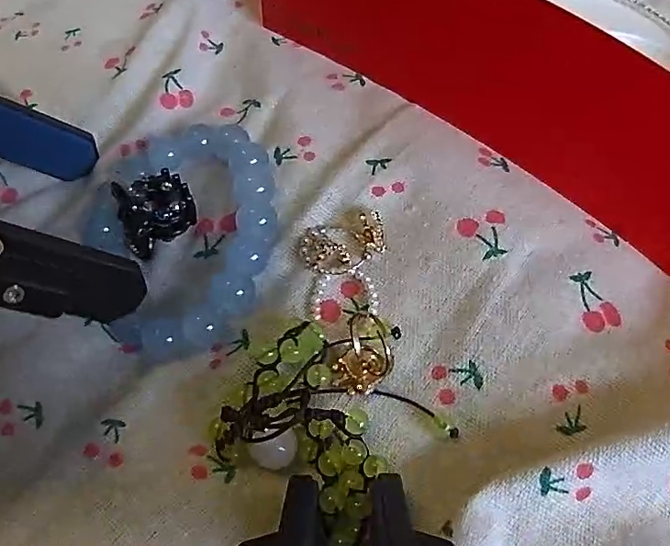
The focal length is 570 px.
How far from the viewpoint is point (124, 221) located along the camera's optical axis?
157 mm

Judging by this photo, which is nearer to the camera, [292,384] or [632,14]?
[292,384]

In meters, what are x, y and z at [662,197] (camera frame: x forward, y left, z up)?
(0.135, -0.088, 0.023)

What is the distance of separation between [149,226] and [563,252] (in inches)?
4.57

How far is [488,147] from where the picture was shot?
6.72 inches

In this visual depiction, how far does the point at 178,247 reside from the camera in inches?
6.03

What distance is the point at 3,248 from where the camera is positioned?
0.336 feet

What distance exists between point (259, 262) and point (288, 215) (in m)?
0.017

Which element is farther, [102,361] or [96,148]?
[96,148]

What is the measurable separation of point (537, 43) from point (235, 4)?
0.130 metres

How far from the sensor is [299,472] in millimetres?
121

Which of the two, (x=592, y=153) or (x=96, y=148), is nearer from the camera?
(x=592, y=153)

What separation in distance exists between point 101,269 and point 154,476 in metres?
0.050

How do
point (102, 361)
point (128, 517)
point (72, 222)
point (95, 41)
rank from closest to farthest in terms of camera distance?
point (128, 517) → point (102, 361) → point (72, 222) → point (95, 41)

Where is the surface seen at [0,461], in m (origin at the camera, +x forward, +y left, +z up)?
(0.116, 0.083, -0.044)

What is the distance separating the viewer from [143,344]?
137mm

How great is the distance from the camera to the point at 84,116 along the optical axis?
17.9 centimetres

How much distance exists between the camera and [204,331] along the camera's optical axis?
0.139 m

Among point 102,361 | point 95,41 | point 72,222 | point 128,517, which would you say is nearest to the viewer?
point 128,517

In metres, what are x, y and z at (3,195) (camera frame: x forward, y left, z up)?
(0.164, 0.109, 0.029)

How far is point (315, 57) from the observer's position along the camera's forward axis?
19.6cm

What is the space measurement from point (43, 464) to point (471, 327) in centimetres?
11.0

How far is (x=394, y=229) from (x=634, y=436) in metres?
0.082
